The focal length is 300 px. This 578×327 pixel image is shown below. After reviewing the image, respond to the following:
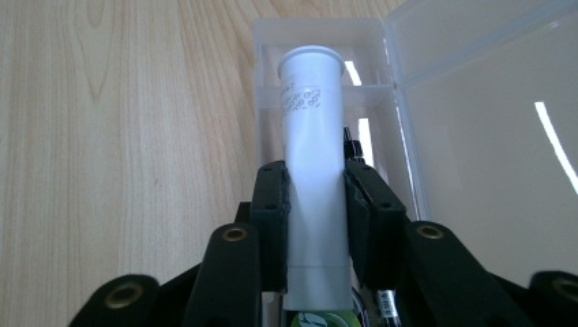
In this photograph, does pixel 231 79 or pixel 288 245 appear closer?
pixel 288 245

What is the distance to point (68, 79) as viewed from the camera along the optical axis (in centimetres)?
16.1

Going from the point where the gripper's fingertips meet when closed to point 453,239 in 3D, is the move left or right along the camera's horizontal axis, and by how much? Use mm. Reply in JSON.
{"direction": "right", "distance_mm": 28}

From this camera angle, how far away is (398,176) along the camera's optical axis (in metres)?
0.158

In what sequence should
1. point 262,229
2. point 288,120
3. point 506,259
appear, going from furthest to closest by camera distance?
point 506,259, point 288,120, point 262,229

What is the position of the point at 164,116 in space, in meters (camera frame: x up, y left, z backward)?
(0.025, 0.067, -0.158)

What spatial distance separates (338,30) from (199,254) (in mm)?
145

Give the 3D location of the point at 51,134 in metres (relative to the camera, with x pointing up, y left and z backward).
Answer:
(0.015, 0.122, -0.151)

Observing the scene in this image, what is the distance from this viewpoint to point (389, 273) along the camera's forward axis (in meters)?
0.075

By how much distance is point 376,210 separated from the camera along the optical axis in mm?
70

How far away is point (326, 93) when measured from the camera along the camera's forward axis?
3.62 inches

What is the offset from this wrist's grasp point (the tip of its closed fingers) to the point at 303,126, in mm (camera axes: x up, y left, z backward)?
(18, 4, 22)

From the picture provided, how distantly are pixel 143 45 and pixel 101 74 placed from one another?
0.093 ft

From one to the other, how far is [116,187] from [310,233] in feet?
0.362

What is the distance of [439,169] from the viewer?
0.160 metres

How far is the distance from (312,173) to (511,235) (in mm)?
122

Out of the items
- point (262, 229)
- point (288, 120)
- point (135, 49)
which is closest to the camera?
point (262, 229)

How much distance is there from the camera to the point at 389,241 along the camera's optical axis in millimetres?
72

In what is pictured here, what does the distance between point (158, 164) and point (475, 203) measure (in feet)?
0.543

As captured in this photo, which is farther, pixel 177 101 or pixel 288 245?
pixel 177 101

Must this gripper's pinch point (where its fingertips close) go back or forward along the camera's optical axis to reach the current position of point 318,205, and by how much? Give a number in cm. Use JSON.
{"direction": "back", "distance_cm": 2.7}

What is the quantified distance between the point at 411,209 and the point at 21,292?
0.185 metres

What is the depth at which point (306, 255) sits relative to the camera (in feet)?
0.272

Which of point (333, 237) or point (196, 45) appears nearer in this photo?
point (333, 237)

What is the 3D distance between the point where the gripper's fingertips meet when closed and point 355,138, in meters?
0.061

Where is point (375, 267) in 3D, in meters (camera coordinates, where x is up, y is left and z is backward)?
(-0.026, -0.022, -0.074)

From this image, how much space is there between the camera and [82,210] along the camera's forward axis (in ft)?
0.464
